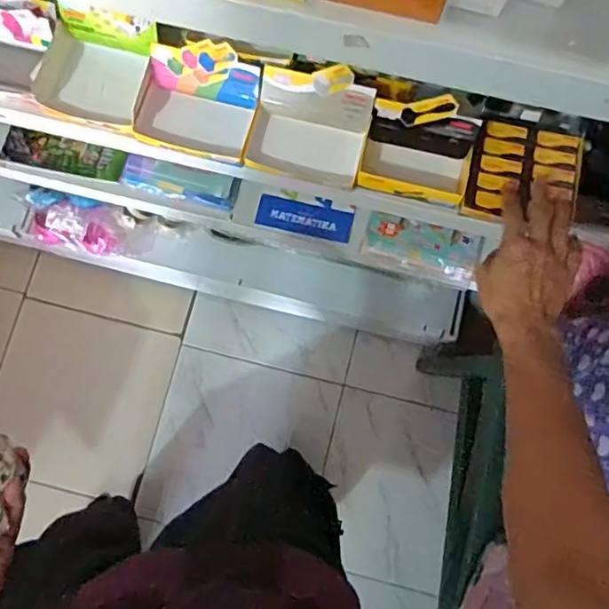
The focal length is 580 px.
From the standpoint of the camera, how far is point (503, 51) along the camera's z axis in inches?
17.74

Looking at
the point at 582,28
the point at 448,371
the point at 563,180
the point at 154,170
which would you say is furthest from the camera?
the point at 448,371

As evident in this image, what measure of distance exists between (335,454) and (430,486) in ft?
0.743

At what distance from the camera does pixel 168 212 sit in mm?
1185

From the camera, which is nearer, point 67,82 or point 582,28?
point 582,28

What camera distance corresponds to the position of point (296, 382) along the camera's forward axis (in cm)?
136.9

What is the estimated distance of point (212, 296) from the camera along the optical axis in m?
1.375

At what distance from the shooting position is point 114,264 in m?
1.263

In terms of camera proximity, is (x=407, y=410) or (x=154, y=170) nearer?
(x=154, y=170)

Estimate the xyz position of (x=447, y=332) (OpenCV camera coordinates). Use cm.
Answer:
(29.5, 5.7, 119.4)

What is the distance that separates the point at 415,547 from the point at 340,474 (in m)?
0.227

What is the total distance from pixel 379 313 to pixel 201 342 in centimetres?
43.2

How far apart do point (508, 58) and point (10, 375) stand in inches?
52.09

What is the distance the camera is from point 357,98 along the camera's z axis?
67.8 cm

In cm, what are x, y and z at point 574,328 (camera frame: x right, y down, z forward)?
(37.4, 3.3, 80.3)

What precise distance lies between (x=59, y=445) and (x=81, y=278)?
398 mm

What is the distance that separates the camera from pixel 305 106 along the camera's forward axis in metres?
0.699

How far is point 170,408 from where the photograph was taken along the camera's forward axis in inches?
53.69

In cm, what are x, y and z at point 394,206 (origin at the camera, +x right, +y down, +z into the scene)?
(14.4, -15.6, 92.6)

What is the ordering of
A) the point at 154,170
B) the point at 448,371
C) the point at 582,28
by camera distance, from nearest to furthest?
the point at 582,28
the point at 154,170
the point at 448,371

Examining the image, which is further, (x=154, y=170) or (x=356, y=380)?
(x=356, y=380)

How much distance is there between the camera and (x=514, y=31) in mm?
438

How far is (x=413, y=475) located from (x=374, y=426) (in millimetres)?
140
